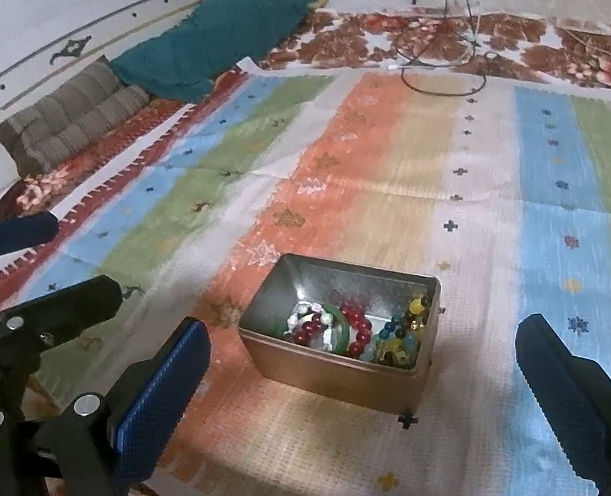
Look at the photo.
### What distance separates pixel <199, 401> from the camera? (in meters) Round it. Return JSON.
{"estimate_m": 0.32}

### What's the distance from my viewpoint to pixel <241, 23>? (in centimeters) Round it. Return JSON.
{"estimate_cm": 93}

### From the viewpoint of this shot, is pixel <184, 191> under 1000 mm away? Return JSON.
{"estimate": true}

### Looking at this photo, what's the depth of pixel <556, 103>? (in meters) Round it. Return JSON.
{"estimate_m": 0.59}

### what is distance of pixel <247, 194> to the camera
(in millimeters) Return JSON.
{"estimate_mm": 532}

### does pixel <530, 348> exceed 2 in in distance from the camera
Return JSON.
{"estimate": true}

